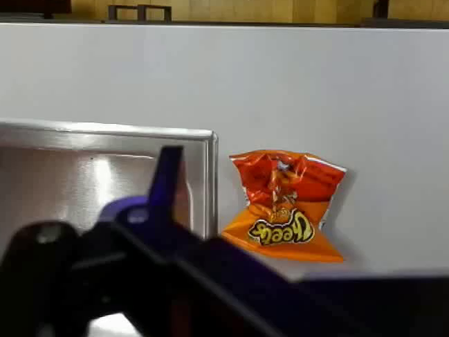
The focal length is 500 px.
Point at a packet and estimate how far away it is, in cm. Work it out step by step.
Position in the image: (290, 179)
Edge pixels: (281, 258), (293, 152)
Span in the image = √((293 - 281)² + (258 - 152)²) = 107 px
True span ≈ 10.5 cm
Distance from the camera = focal length × true span / span in the image = 500 × 10.5 / 107 = 49.1 cm
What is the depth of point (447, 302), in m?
0.086
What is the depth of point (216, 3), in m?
1.424
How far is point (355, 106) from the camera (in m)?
0.503
